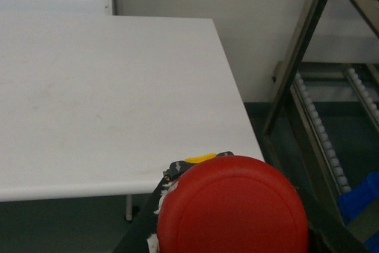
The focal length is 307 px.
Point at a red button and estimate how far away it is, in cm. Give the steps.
Location: (231, 224)
Edges: (158, 221), (306, 221)
Size in the image = 306 - 158 = 148 px
Real size ≈ 3.5 cm
Distance from the camera = focal length · real size / size in the image = 307 · 3.5 / 148 = 7.3 cm
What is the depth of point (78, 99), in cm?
52.3
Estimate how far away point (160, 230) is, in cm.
6.8
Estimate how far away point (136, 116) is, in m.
0.511
